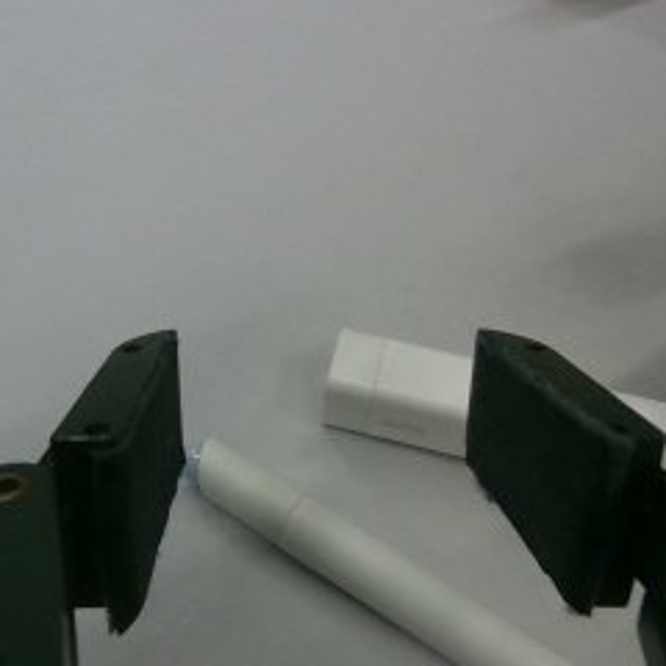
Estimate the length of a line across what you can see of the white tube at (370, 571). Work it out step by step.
Actual span ≈ 1.2 cm
Edge pixels: (355, 595), (386, 546)
Span in pixels = √((386 - 355)² + (595 - 546)²) = 58 px
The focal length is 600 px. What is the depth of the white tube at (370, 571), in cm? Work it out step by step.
Depth = focal length × actual span / span in pixels = 600 × 1.2 / 58 = 12.4 cm
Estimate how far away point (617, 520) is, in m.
0.070
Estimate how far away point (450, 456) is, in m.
0.157
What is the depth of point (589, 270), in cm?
20.2
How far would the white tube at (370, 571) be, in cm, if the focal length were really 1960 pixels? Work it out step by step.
Depth = focal length × actual span / span in pixels = 1960 × 1.2 / 58 = 40.6 cm
